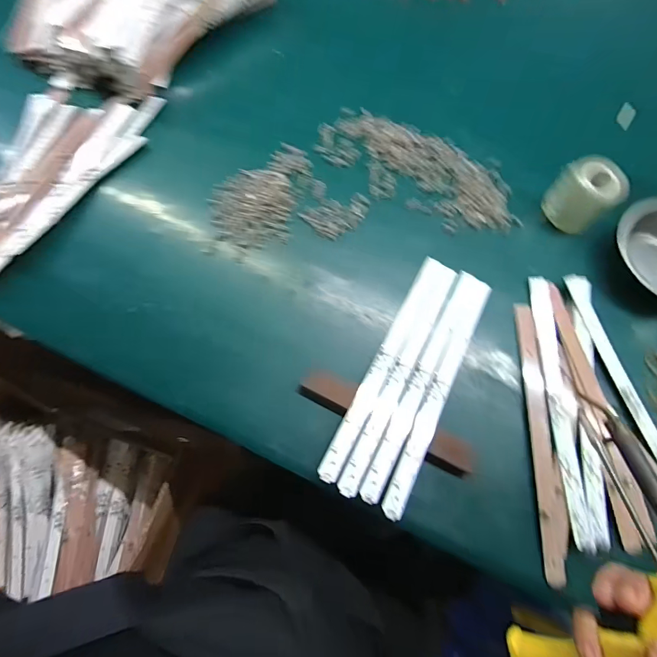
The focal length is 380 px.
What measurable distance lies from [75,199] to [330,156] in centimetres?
33.4

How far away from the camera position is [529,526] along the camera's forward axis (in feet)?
1.249

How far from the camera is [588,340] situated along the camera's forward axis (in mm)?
438

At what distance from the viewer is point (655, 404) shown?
42.7 cm

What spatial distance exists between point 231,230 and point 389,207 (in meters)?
0.204

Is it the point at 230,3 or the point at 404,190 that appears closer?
the point at 404,190

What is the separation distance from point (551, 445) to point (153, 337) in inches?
18.15

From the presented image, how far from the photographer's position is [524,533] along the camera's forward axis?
380 millimetres

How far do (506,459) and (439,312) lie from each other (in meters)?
0.175

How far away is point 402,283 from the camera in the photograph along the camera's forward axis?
1.499 feet

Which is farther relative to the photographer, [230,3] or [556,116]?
[556,116]

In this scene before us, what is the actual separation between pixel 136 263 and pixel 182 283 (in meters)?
0.064

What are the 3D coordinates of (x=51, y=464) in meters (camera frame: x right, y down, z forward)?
(-0.510, 0.250, 0.694)

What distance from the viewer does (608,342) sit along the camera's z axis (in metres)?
0.440

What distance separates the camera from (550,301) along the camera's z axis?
17.82 inches

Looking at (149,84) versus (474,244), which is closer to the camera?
(474,244)

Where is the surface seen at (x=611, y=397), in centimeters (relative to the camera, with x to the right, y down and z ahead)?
(32.1, 7.8, 42.8)

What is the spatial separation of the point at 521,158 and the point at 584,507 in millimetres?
555

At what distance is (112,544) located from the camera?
2.384 ft

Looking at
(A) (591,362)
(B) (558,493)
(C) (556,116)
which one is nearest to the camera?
(B) (558,493)

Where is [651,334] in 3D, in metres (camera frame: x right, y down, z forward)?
(0.398, 0.008, 0.464)

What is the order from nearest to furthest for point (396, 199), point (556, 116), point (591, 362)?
point (591, 362)
point (396, 199)
point (556, 116)

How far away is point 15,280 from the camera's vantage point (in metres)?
0.449
